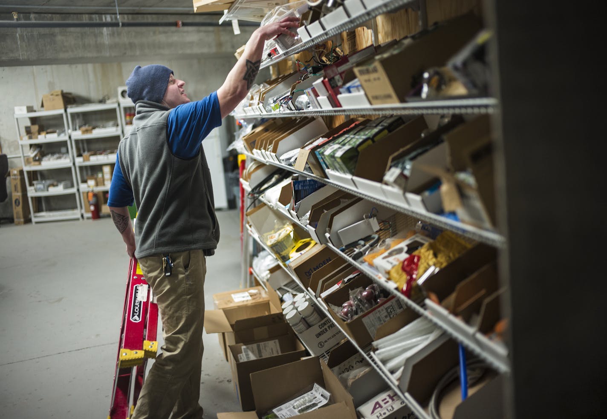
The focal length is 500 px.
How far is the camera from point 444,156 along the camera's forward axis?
1484 mm

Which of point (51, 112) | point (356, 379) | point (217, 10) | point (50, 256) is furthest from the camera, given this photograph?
point (51, 112)

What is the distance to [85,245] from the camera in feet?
24.5

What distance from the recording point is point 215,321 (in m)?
3.36

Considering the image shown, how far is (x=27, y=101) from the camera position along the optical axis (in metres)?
9.97

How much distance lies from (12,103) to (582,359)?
1110cm

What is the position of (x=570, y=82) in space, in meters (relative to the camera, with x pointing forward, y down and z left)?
(1.11, -0.28, -0.59)

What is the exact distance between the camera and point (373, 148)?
184 centimetres

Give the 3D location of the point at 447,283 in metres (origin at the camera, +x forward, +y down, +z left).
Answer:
(1.53, 0.23, -0.44)

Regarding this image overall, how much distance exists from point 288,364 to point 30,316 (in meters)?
3.38

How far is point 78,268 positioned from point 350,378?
489 centimetres

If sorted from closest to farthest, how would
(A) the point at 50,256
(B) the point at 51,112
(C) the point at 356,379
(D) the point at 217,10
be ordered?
1. (C) the point at 356,379
2. (D) the point at 217,10
3. (A) the point at 50,256
4. (B) the point at 51,112

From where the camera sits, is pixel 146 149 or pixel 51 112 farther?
pixel 51 112

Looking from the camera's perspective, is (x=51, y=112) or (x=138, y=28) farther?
(x=51, y=112)

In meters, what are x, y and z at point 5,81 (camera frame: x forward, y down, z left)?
(9.78, -2.50, 5.83)

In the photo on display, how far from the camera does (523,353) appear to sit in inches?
45.7

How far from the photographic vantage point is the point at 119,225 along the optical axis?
301cm

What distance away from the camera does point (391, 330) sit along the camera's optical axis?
6.53 feet

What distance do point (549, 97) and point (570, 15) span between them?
0.19 meters

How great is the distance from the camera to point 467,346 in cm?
133

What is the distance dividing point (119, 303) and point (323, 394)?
3106 millimetres

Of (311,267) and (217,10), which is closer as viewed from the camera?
(311,267)

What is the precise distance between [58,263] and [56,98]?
4.27 metres
